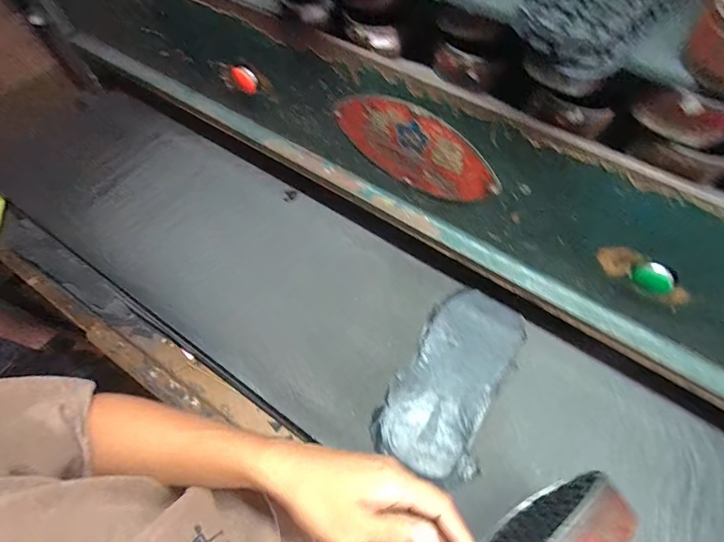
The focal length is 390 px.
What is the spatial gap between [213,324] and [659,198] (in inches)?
23.78

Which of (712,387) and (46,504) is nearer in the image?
(46,504)

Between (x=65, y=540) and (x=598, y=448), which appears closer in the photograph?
(x=65, y=540)

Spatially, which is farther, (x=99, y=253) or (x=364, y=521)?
(x=99, y=253)

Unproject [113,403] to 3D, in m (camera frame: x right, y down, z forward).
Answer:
(-0.246, 0.132, 0.385)

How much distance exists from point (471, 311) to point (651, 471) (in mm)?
305

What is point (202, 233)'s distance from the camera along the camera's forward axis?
0.701m

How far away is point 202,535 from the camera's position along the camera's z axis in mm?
290

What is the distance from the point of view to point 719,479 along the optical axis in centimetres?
50.4

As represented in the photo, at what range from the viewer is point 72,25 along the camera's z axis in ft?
2.604

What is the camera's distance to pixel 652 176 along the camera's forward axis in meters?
0.356

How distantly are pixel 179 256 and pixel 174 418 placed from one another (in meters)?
0.379

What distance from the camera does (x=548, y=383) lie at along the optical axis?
0.569m

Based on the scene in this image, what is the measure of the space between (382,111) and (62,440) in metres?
0.454

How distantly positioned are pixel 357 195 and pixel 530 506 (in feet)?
1.529

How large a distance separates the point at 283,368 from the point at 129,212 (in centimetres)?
43.6

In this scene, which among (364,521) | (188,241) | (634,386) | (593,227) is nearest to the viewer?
(364,521)

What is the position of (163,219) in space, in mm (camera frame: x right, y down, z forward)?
(-365, -94, 712)

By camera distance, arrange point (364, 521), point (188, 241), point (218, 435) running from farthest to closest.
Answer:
point (188, 241)
point (218, 435)
point (364, 521)

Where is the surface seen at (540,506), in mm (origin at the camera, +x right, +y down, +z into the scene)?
(184, 243, 400)

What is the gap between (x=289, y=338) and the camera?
0.625 metres

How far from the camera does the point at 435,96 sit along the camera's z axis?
1.370 feet

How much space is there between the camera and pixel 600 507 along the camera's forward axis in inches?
12.83
